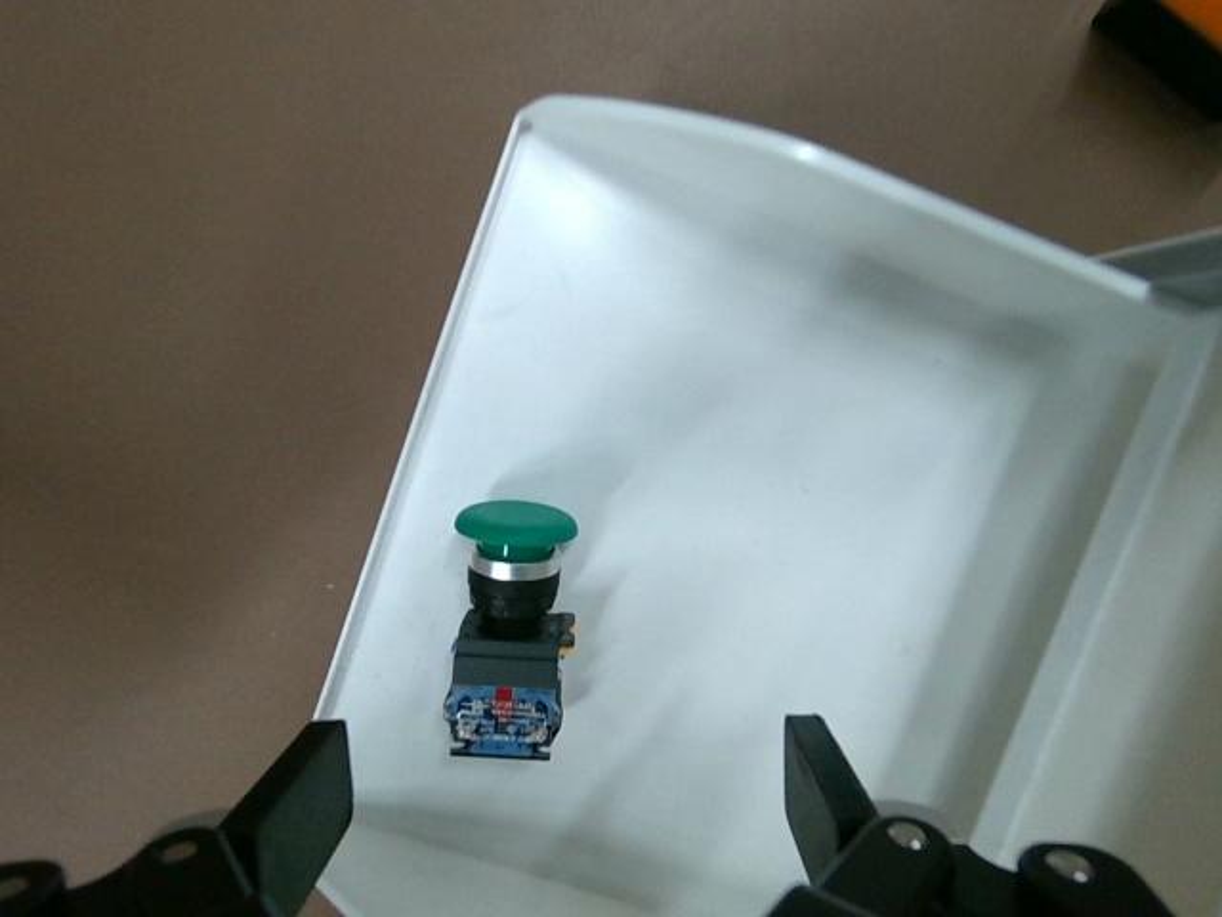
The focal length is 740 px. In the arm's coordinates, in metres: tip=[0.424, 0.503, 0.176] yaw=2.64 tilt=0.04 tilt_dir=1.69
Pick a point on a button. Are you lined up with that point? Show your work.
Button: at (510, 619)
Going straight down, the gripper lands at: (575, 592)
Error right in the picture ≈ -0.020 m
Error up in the picture ≈ 0.001 m
Picture right, in the arm's axes = (cos(yaw), sin(yaw)) = (cos(2.64), sin(2.64)) = (-0.877, 0.481)
Picture up, in the arm's axes = (-sin(yaw), cos(yaw)) = (-0.481, -0.877)
Move = error right * picture right + error up * picture up = -0.020 * (-0.877, 0.481) + 0.001 * (-0.481, -0.877) = (0.017, -0.010) m
New position = tip + move = (0.424, 0.503) + (0.017, -0.010) = (0.441, 0.493) m
Length of the move = sqrt(0.017^2 + (-0.010)^2) = 0.01972 m
Lined up (within 0.02 m)? 0.01972 < 0.02, so yes
